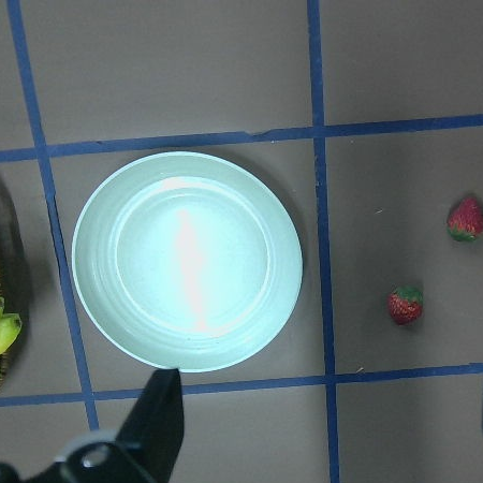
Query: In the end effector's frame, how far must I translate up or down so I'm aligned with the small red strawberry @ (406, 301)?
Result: 6.0 centimeters down
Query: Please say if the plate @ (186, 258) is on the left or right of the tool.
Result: left
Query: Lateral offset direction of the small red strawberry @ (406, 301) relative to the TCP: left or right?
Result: right
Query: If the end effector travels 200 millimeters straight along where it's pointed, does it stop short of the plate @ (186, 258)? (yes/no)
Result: yes
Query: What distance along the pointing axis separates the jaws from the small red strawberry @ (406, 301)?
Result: about 28.4 centimeters
